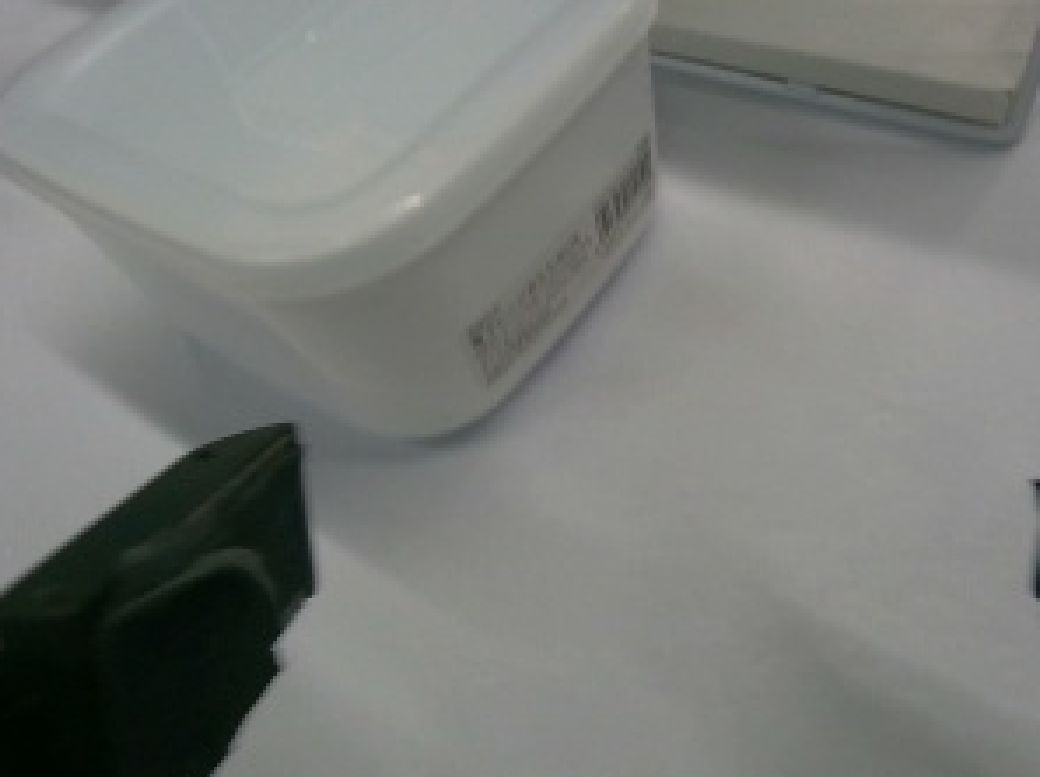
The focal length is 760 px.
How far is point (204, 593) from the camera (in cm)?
6.8
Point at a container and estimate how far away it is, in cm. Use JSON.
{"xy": [351, 197], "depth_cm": 12.0}
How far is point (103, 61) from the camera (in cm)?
17.5
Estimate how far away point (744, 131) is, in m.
0.219
